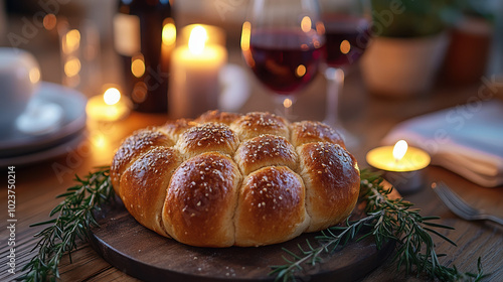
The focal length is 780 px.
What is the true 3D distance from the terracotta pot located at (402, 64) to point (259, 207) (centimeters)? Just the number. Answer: 48.3
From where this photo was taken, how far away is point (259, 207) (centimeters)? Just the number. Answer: 68.5
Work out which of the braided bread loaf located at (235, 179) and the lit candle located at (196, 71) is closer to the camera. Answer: braided bread loaf
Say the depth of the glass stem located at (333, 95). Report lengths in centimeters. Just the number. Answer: 101.1
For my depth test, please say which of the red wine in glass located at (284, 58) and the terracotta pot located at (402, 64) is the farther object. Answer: terracotta pot
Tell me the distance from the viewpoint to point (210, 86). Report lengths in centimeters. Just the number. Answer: 102.2
